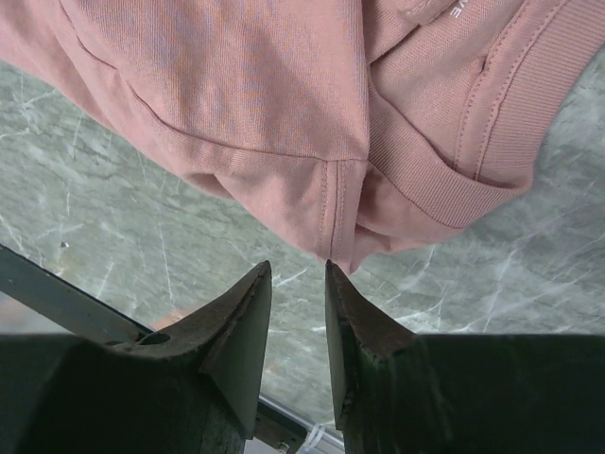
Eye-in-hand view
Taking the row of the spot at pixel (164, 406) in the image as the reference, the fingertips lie above it.
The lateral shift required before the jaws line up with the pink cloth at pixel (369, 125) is 2.6 centimeters right.
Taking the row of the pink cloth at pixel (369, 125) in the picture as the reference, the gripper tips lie below it.
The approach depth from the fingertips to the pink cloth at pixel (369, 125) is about 3.2 centimeters.
